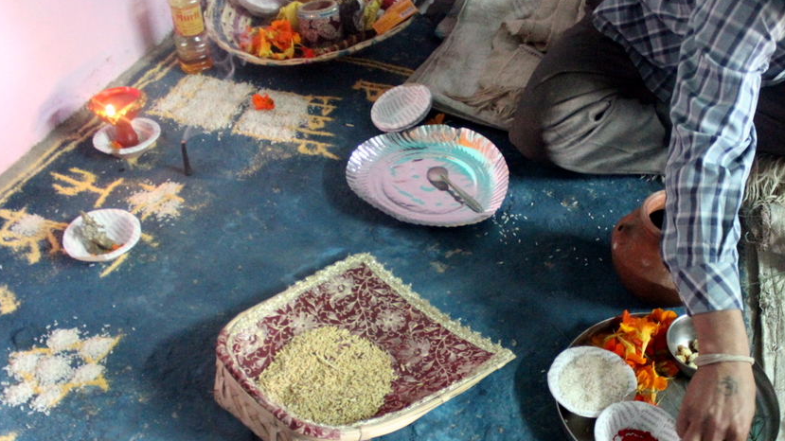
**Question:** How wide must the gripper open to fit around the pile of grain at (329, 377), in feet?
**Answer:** 0.6

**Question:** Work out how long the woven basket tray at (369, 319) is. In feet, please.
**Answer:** 1.3

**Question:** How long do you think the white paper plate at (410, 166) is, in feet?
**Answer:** 0.8

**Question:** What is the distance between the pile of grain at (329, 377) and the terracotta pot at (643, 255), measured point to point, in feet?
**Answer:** 1.5

